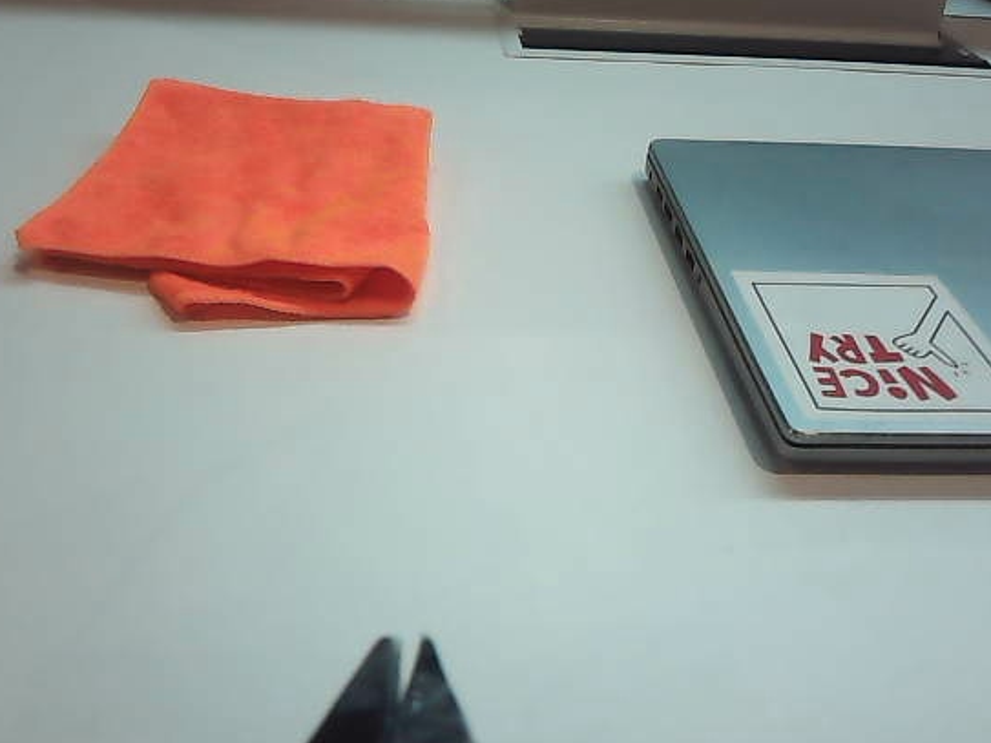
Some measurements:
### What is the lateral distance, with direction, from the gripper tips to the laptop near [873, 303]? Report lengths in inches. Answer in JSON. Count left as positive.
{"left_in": -6.5}

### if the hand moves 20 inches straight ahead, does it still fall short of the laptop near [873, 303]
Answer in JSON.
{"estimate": false}

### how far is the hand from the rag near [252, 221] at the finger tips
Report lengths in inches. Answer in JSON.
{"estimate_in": 11.9}

